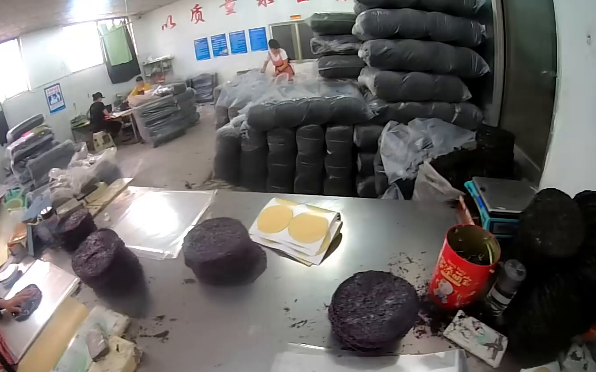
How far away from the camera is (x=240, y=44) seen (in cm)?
621.1

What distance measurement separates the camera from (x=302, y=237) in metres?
0.891

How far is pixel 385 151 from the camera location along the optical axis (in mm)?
1482

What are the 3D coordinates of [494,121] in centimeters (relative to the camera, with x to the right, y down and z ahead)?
(115.0, -37.8, 123.5)

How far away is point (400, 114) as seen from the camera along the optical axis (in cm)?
165.1

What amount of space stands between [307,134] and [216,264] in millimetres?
1279

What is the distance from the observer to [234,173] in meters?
2.064

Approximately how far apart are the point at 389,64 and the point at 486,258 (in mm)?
1238

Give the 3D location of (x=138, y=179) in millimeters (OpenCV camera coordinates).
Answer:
(-1007, -53, 1513)

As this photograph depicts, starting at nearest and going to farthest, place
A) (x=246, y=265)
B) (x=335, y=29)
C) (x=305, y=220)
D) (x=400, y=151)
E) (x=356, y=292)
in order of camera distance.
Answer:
(x=356, y=292) → (x=246, y=265) → (x=305, y=220) → (x=400, y=151) → (x=335, y=29)

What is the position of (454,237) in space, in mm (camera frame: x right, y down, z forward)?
(457, 142, 684)

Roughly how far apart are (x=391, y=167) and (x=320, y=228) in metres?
0.735

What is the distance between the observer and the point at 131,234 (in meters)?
1.034

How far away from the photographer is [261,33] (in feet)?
18.343

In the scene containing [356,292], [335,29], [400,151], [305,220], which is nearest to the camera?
[356,292]

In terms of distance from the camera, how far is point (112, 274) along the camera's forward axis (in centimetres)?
70.7

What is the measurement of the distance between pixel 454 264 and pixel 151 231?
3.800 ft

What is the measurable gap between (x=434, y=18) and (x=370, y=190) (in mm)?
1223

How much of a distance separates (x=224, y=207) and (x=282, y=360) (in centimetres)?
75.2

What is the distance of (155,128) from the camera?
3888mm

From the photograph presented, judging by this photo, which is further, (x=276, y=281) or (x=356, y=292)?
(x=276, y=281)

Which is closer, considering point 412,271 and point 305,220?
point 412,271
